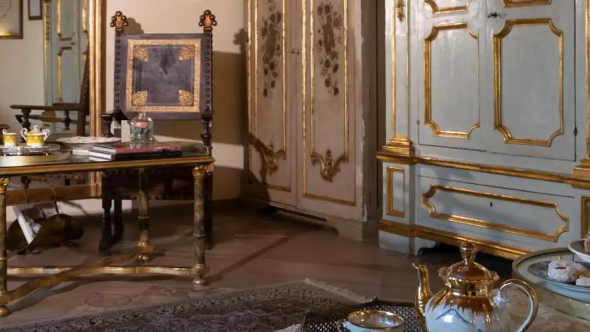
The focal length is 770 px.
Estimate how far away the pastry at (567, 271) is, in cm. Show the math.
Edges: (548, 263), (587, 270)
Physical size ≈ 8.0 cm
Apparent size = √((587 - 548)² + (270 - 263)²) = 40 px
Depth = focal length · physical size / apparent size = 770 · 8.0 / 40 = 154.0 cm
